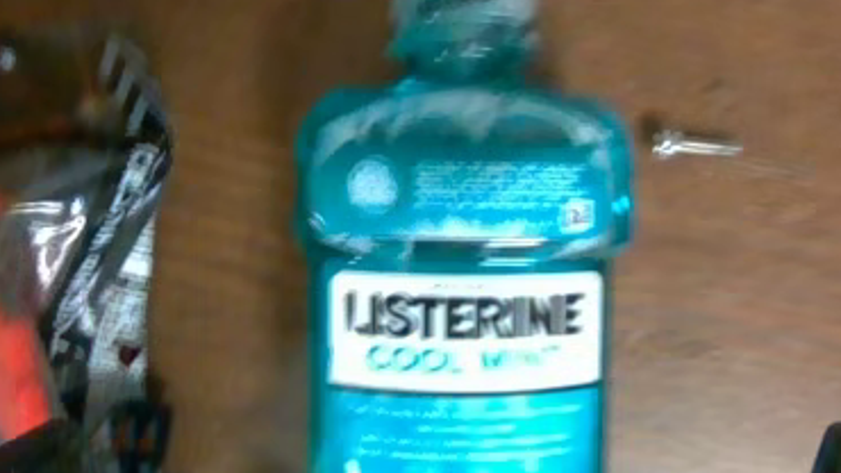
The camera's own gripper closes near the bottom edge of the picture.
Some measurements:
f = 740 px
- Would the hand remain short of the teal Listerine bottle following a 100 mm forward move along its axis? (yes/no)
- no
- What is the lateral distance, with direction, from the gripper tips to the teal Listerine bottle? Use millimeters. Tell me briefly.
- It's 4 mm right.
